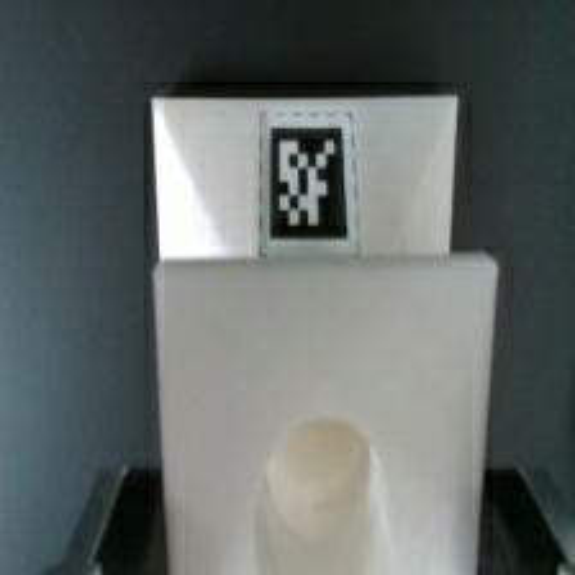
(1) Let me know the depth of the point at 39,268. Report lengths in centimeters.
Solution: 12.8 cm
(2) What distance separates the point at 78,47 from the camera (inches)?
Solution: 4.7 in
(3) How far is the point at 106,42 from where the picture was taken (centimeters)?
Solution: 12.1 cm
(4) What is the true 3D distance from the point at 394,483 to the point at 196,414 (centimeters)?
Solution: 3.2 cm
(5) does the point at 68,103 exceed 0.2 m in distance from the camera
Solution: no
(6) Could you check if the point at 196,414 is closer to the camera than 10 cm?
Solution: yes
